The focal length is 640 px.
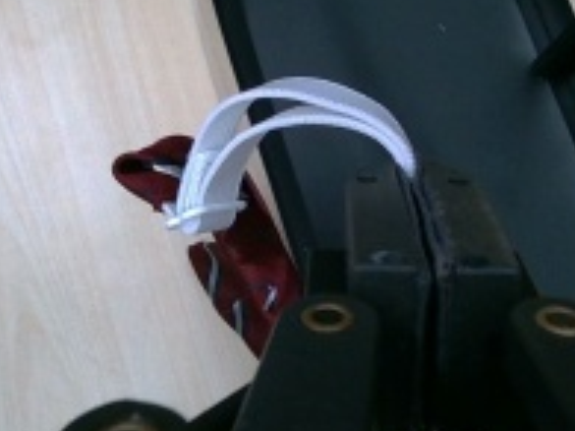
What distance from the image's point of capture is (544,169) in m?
0.30

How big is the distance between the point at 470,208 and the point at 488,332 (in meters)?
0.02

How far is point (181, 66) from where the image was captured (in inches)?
12.35

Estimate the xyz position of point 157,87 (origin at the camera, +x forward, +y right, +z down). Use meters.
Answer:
(0.313, -0.062, -0.063)

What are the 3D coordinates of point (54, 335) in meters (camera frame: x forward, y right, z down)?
(0.304, -0.104, 0.053)

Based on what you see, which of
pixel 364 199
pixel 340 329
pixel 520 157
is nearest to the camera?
pixel 340 329

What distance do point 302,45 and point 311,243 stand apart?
0.315 ft

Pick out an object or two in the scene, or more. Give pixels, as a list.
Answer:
- white strap [222, 169]
- bow tie [225, 246]

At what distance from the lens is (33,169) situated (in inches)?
12.28

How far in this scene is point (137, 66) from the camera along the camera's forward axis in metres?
0.32

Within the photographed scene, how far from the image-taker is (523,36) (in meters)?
0.30

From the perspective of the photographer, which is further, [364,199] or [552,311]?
[364,199]

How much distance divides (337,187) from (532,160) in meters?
0.09

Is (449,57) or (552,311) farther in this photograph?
(449,57)

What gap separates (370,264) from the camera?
3.05 inches

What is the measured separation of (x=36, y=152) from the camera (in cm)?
31.3

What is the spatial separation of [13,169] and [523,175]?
0.793 ft

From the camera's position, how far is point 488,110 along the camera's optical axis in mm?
301
